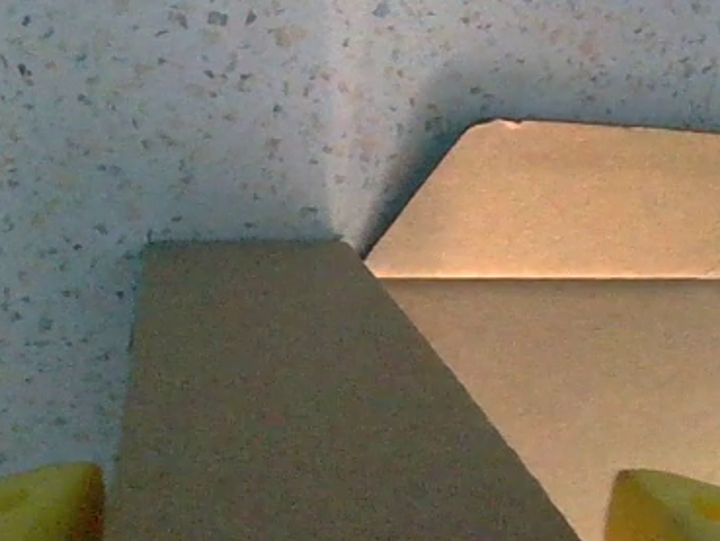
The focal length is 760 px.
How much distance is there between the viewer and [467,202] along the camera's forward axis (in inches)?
8.00

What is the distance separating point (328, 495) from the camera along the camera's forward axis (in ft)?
0.31

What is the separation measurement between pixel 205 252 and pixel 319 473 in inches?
3.57

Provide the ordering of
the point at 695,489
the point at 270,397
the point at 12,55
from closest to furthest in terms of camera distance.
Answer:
the point at 695,489, the point at 270,397, the point at 12,55

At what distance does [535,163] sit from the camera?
0.676 ft

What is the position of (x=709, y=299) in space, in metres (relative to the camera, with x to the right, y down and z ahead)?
(0.110, 0.009, 0.241)

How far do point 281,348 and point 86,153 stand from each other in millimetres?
75

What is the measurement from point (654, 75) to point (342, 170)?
0.308ft

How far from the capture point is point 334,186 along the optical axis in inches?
7.62

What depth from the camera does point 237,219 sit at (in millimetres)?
189

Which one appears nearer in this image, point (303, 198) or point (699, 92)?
point (303, 198)

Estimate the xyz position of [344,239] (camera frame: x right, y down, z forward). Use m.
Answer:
(-0.004, -0.008, 0.199)

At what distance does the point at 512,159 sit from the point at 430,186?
2.4 centimetres

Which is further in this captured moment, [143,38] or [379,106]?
[379,106]

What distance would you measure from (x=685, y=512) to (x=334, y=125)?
13.2cm

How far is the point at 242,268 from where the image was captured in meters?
0.17

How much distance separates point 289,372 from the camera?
12.7 cm

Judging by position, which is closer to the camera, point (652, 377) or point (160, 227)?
point (160, 227)

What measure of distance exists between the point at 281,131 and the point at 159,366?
7.9 centimetres

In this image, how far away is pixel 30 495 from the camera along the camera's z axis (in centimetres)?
8.1

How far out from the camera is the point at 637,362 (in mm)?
239

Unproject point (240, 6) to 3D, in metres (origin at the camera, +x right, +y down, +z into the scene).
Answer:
(-0.028, -0.062, 0.174)

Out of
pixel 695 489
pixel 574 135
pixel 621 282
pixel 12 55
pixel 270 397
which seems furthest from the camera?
pixel 621 282
